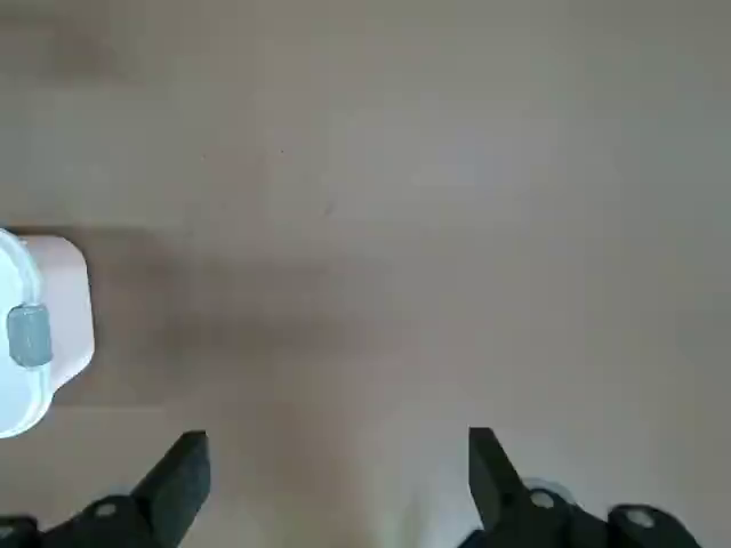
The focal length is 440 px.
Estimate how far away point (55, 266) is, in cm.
52.9
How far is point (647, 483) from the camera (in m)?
0.669
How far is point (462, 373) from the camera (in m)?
0.642
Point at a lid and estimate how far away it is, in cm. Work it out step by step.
Position in the image: (26, 393)
Endpoints: (26, 249), (26, 429)
Apparent size = 429 - 249 = 180 px
Real size ≈ 20.2 cm
Distance from the camera = focal length * real size / apparent size = 440 * 20.2 / 180 = 49.4 cm
